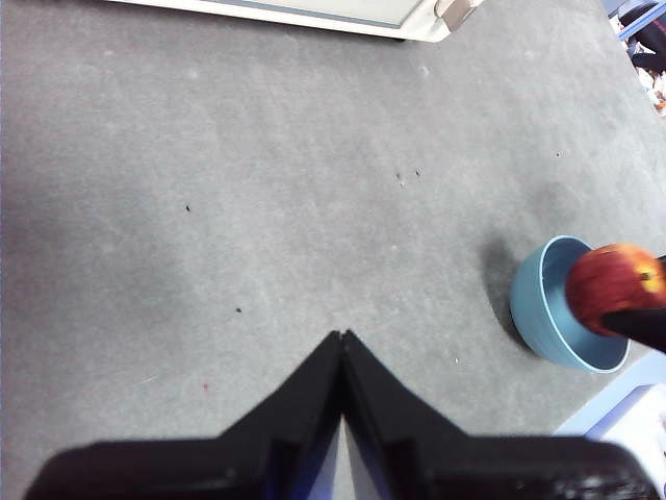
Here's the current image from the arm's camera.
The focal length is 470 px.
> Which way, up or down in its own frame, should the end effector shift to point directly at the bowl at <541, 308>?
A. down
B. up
A.
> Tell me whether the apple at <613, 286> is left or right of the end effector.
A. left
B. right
B.
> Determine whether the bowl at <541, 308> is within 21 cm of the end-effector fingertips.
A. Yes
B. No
B.
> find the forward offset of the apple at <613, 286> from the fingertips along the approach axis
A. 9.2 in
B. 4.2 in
A.
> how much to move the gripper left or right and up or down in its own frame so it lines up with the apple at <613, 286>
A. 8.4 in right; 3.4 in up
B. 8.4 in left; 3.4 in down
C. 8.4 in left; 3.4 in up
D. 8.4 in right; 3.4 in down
D.
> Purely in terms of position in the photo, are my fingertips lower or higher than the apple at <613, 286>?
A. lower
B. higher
A.
